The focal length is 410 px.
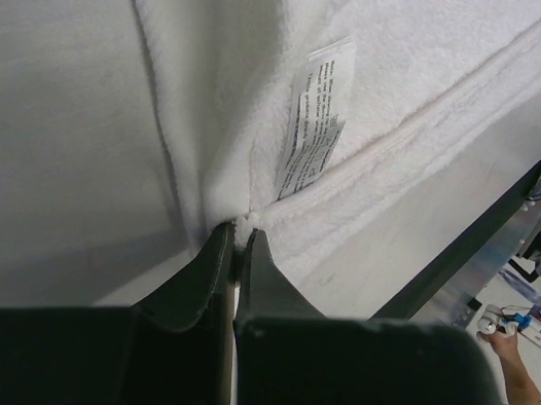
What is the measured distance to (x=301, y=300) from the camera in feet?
0.277

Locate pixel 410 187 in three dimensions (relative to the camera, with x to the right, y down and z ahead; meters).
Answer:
(0.094, -0.010, 0.274)

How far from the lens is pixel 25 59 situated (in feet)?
0.258

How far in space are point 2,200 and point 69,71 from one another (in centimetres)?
3.4

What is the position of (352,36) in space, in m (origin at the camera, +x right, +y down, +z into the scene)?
(0.031, -0.062, 0.150)

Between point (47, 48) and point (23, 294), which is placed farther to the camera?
point (23, 294)

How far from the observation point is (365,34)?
6.14 inches

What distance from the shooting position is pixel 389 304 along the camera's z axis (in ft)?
1.405

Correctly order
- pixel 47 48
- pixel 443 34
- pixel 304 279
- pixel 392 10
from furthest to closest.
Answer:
pixel 304 279 → pixel 443 34 → pixel 392 10 → pixel 47 48

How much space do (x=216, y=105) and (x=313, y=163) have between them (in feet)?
0.204

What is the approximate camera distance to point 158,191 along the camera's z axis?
0.123 m

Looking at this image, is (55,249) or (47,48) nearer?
(47,48)

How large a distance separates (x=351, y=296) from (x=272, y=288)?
9.61 inches

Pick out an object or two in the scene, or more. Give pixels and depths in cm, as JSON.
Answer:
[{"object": "printed care label", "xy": [315, 119], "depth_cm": 15.4}, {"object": "towel", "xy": [420, 32], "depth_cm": 18.3}, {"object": "cloth", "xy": [239, 229], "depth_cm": 14.1}]

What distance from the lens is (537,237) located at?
4.513 ft

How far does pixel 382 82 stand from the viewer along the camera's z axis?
0.184 meters

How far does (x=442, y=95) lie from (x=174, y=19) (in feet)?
0.622

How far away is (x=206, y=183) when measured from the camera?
0.430 ft
